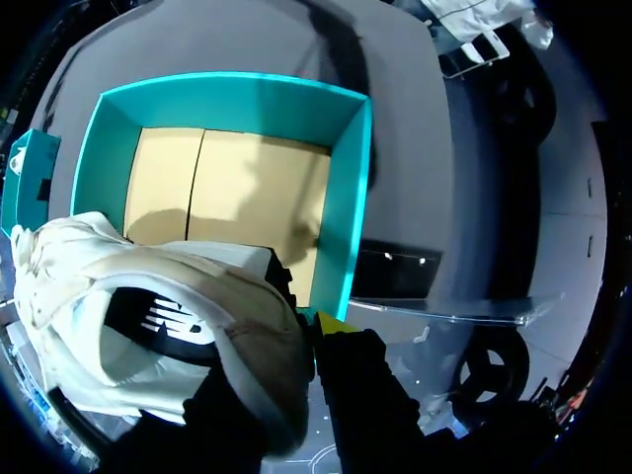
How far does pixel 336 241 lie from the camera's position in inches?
9.56

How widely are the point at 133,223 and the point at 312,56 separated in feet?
1.510

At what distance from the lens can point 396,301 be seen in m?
0.365

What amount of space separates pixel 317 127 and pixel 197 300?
0.866 feet

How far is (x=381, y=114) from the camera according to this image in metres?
0.330

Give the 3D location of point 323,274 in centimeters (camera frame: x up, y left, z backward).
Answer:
(-5.1, -1.9, -27.8)

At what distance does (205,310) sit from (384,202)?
13.24 inches

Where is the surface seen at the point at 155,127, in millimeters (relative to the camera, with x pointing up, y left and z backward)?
(196, 278, -263)

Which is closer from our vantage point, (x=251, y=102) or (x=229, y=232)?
(x=251, y=102)

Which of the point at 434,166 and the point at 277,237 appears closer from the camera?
the point at 277,237

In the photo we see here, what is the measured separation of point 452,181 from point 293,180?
0.348m

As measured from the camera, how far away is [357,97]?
0.599 feet

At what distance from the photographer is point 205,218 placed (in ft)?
0.971

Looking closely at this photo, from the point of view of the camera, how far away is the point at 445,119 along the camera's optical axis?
1.180ft

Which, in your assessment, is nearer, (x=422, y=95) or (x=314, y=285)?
(x=314, y=285)

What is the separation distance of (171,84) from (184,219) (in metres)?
0.207

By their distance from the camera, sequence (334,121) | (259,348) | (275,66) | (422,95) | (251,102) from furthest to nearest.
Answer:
(422,95) → (275,66) → (334,121) → (251,102) → (259,348)

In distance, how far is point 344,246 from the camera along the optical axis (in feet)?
0.705

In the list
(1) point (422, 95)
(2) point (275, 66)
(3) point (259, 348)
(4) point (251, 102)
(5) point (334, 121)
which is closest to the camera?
(3) point (259, 348)

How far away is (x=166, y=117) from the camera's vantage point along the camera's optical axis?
0.230m

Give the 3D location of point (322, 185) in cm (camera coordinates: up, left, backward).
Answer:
(8.0, -2.0, -32.1)

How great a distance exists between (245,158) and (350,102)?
0.181 meters

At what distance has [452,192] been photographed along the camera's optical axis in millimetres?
374
